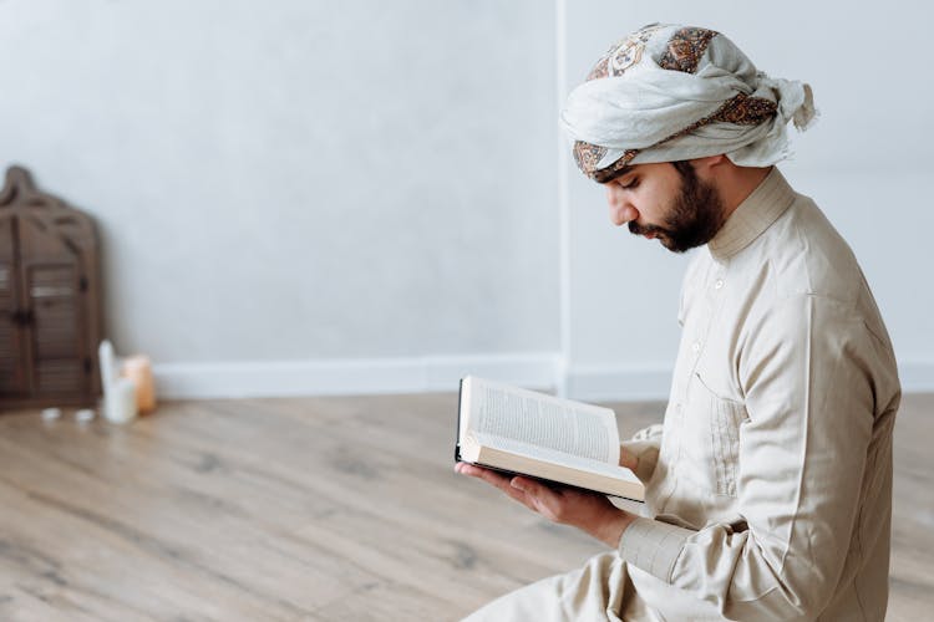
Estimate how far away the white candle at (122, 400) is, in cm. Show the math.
Edge pixels: (120, 377), (120, 424)
Actual span ≈ 14.6 cm
Apparent span = 424 − 377 = 47 px
Focal length ≈ 1130 px
Distance = focal length × actual span / apparent span = 1130 × 14.6 / 47 = 351.0 cm
